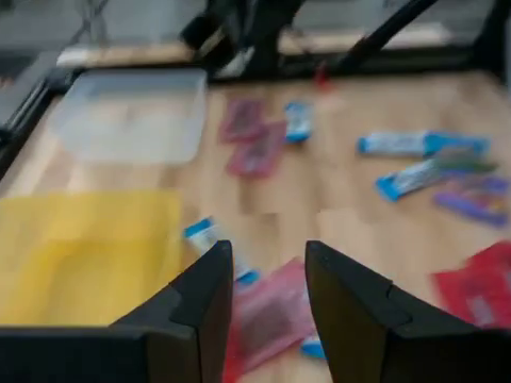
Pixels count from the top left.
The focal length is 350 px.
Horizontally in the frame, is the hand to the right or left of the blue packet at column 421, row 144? Left.
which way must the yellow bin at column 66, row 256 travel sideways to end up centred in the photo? Right.
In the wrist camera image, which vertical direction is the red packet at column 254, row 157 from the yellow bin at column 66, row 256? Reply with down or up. Up.
